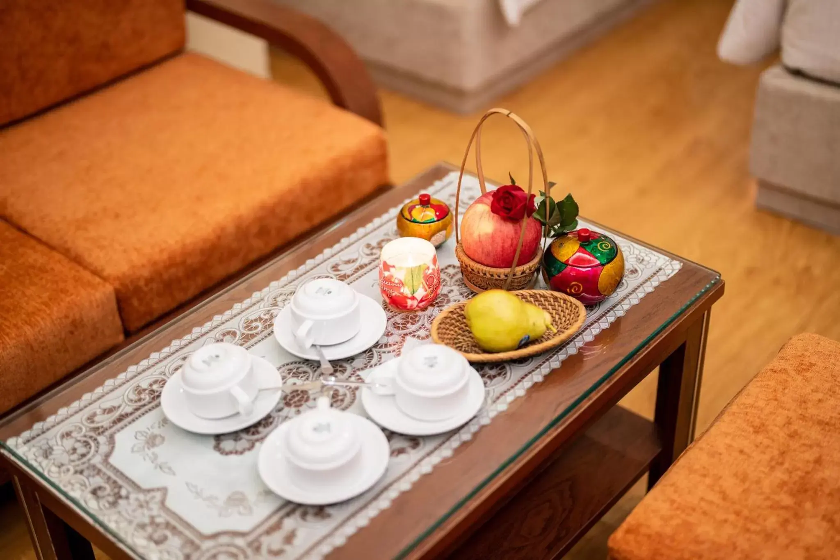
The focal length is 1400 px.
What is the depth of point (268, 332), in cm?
171.5
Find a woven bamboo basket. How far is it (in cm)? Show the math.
Pixel: (491, 274)
Endpoints: (497, 287), (505, 109)
Span in the image = √((505 − 497)² + (287 − 109)²) = 178 px
True span ≈ 21.9 cm
Distance = focal length × true span / span in the image = 1400 × 21.9 / 178 = 172.2 cm
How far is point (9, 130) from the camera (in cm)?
225.8
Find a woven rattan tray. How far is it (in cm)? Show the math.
Pixel: (541, 298)
Endpoints: (432, 338), (585, 315)
Span in the image = √((585 − 432)² + (338 − 315)²) = 155 px
True span ≈ 18.4 cm
Distance = focal length × true span / span in the image = 1400 × 18.4 / 155 = 166.2 cm
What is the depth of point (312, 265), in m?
1.833
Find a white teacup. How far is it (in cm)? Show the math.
Pixel: (427, 382)
Endpoints: (369, 380), (468, 378)
Span in the image = √((468 − 369)² + (380 − 378)²) = 99 px
True span ≈ 11.0 cm
Distance = focal length × true span / span in the image = 1400 × 11.0 / 99 = 155.6 cm
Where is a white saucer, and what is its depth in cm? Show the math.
Pixel: (324, 492)
Endpoints: (260, 477), (390, 457)
Span in the image = √((390 − 260)² + (477 − 457)²) = 132 px
True span ≈ 14.1 cm
Distance = focal length × true span / span in the image = 1400 × 14.1 / 132 = 149.5 cm
